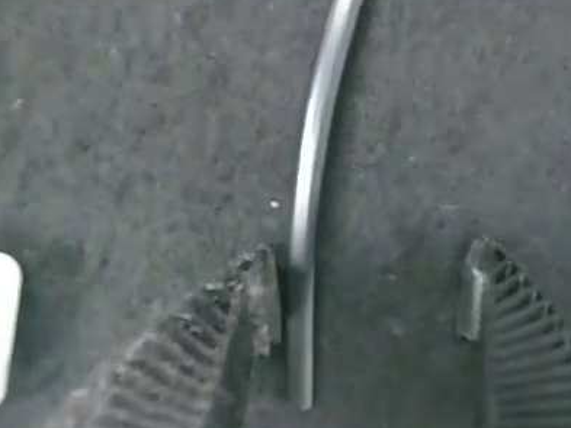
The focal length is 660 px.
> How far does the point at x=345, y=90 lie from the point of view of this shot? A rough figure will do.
~4 inches
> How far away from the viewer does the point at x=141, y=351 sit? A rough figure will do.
~4 inches
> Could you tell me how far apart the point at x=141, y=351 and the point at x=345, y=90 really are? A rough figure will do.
~2 inches
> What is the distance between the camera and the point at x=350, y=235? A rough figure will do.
~5 inches
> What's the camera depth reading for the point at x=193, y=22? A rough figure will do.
~4 inches
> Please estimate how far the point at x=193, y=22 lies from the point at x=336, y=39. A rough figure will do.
~1 inch
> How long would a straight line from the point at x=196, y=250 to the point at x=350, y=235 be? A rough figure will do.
~1 inch
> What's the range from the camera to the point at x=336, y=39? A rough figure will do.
~4 inches
